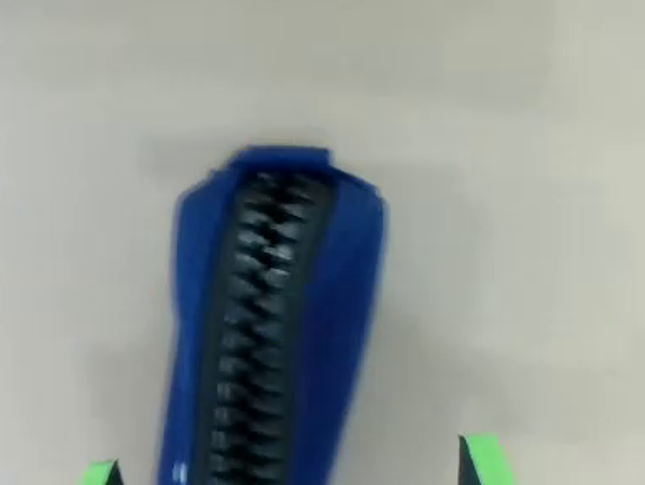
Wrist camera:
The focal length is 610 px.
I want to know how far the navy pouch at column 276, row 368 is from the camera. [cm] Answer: 18.8
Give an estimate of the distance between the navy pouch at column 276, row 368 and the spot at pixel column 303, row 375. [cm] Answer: 1.4
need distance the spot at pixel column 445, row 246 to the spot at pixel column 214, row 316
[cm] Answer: 13.5
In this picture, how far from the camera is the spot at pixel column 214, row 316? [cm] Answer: 18.6
